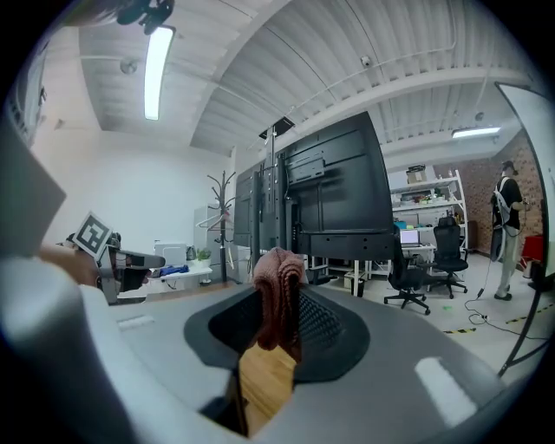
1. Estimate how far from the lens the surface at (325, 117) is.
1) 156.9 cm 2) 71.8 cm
1)
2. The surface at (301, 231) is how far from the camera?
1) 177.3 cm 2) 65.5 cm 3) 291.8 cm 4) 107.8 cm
2)
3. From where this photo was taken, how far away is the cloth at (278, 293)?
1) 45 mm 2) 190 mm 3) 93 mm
3)
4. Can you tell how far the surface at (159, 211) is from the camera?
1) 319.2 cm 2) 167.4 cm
2)
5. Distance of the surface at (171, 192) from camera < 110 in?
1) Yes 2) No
1)
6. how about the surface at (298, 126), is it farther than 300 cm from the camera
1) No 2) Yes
1)
